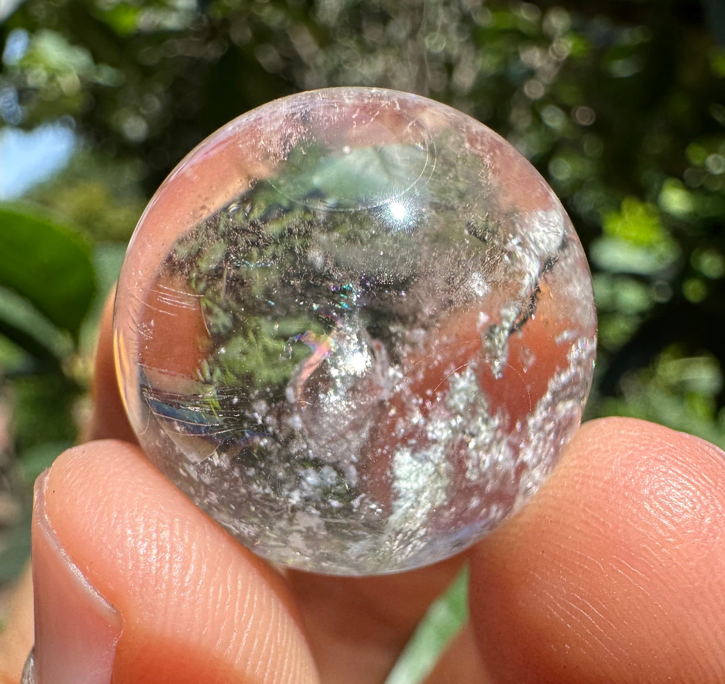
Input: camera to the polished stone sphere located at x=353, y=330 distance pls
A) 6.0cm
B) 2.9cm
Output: A)
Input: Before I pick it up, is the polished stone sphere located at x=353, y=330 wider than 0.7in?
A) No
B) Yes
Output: B)
